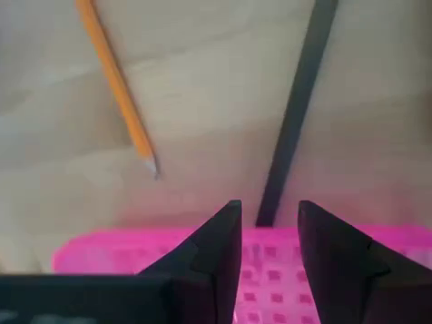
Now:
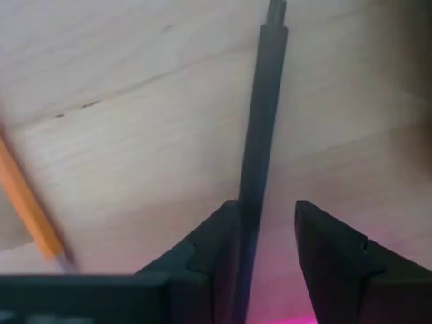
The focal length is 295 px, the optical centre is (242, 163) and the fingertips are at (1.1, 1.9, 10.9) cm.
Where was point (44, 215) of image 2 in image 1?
[141, 127]
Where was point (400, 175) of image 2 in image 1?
[416, 133]
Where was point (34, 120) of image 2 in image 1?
[140, 58]
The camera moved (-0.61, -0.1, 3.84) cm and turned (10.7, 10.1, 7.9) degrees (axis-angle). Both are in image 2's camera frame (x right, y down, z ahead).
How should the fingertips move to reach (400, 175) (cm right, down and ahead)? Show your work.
In image 1: (416, 133)
Lens distortion: small
With the camera's turn undone = (416, 133) rotated by (-10.7, -10.1, -7.9) degrees = (349, 170)
Shift in x = 349 − 400 = -51 px
Pixels from centre = 349 − 242 = 107 px
Depth = (focal length × move right − pixels from centre × move ahead) / shift = (295 × (-0.61) − 107 × 3.84) / (-51) = (-179.95 − 410.88) / (-51) = -590.83 / (-51) = 11.6 cm
Right of the camera = (x − centre x) × depth / focal length = (400 − 242) × 11.6 / 295 = 6.2 cm
Down from the camera = (y − centre y) × depth / focal length = (175 − 163) × 11.6 / 295 = 0.5 cm
Offset = (right, down, depth) − fingertips = (6.2, 0.5, 11.6) − (1.1, 1.9, 10.9) = (5.1, -1.4, 0.7) cm
Is that point where the fingertips would close? no
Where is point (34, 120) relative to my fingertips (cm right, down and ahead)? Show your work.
In image 1: (140, 58)
Lens distortion: small
With the camera's turn undone = (140, 58) rotated by (-10.7, -10.1, -7.9) degrees = (73, 130)
Shift in x = 73 − 34 = 39 px
Pixels from centre = 73 − 242 = -169 px
Depth = (focal length × move right − pixels from centre × move ahead) / shift = (295 × (-0.61) − (-169) × 3.84) / 39 = (-179.95 − (-648.96)) / 39 = 469.01 / 39 = 12.0 cm
Right of the camera = (x − centre x) × depth / focal length = (34 − 242) × 12.0 / 295 = -8.5 cm
Down from the camera = (y − centre y) × depth / focal length = (120 − 163) × 12.0 / 295 = -1.7 cm
Offset = (right, down, depth) − fingertips = (-8.5, -1.7, 12.0) − (1.1, 1.9, 10.9) = (-9.6, -3.6, 1.1) cm
Is that point where the fingertips would close? no
